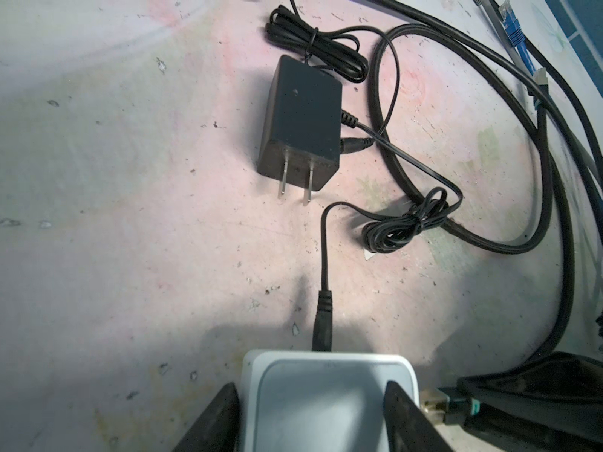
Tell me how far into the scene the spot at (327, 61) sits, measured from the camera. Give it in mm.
About 166 mm.
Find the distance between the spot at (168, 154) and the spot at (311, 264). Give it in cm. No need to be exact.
About 8 cm.
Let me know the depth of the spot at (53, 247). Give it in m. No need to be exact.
About 0.09 m.
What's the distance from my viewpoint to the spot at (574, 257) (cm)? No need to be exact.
About 22 cm.
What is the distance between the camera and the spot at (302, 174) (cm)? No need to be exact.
About 13 cm.
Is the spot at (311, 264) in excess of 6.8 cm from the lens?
Yep.
